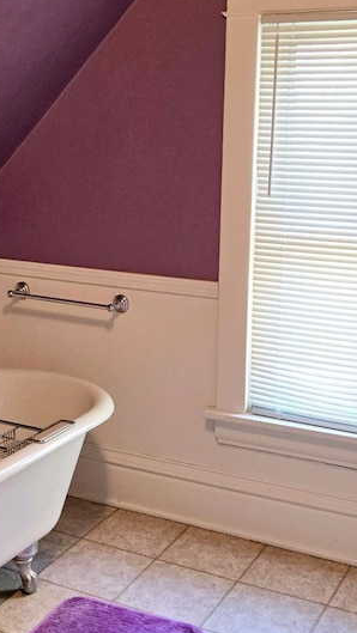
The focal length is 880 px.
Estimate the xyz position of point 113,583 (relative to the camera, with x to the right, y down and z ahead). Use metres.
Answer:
(-0.22, 0.91, 3.01)

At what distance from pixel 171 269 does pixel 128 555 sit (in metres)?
1.06

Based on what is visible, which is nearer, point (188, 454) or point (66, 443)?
point (66, 443)

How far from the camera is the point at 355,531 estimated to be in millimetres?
3170

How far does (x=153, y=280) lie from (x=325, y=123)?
2.80 ft

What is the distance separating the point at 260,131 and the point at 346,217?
42 centimetres

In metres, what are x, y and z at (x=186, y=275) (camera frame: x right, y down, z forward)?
(0.03, -0.15, 3.26)

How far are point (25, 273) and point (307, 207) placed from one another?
47.9 inches

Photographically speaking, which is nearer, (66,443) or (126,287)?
(66,443)

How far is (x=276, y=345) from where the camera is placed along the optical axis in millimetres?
3156

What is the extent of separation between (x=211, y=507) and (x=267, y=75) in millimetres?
1615

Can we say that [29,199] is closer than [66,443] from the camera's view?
No

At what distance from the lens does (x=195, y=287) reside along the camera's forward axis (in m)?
3.24

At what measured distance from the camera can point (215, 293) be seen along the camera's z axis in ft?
10.5

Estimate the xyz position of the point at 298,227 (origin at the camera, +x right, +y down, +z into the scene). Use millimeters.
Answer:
(408, -302, 3031)

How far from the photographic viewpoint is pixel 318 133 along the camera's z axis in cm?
293

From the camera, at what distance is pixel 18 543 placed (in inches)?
110

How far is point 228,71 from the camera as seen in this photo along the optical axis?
9.85 ft

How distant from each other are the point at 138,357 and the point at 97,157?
0.78 metres

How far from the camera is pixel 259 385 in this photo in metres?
3.22

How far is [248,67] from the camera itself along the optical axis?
2972 mm
